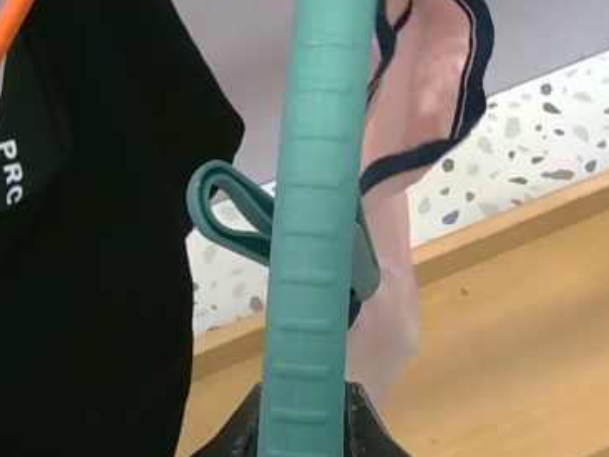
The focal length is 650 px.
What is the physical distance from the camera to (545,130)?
64.8cm

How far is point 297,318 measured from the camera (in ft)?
0.282

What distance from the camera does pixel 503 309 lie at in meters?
0.550

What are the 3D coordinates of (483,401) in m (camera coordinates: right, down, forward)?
(0.147, 0.141, 0.512)

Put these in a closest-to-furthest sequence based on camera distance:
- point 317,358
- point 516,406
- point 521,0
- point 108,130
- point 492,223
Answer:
1. point 317,358
2. point 108,130
3. point 516,406
4. point 492,223
5. point 521,0

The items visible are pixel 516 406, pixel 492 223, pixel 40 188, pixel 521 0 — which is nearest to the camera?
pixel 40 188

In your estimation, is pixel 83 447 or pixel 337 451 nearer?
pixel 337 451

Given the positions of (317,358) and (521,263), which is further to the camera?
(521,263)

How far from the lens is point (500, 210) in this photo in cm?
60.8

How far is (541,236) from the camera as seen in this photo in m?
0.578

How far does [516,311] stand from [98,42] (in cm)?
41.9

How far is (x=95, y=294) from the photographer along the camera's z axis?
25.2 centimetres

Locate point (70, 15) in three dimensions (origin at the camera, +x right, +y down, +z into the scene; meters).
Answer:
(-0.082, -0.074, 0.239)

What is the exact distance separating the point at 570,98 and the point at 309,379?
0.658 meters

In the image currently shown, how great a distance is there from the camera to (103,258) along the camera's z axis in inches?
10.10

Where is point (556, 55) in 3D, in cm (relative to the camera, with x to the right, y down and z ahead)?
(26.2, -17.8, 66.8)

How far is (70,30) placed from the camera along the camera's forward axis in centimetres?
23.9

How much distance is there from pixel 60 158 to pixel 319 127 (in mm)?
173

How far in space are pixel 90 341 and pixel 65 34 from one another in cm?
11.2

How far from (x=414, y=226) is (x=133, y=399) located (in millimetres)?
387

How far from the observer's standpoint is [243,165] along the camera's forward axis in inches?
24.94
